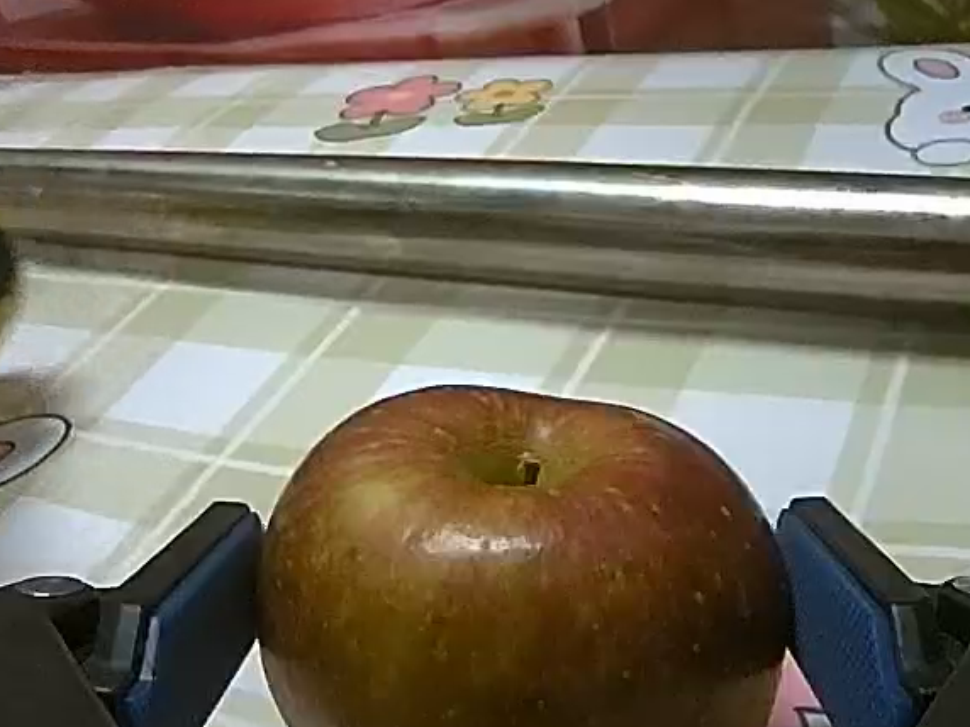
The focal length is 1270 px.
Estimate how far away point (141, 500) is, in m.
0.253
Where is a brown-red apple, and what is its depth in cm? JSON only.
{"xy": [516, 609], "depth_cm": 11.4}
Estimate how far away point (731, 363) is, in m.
0.255
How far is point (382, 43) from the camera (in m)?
0.691
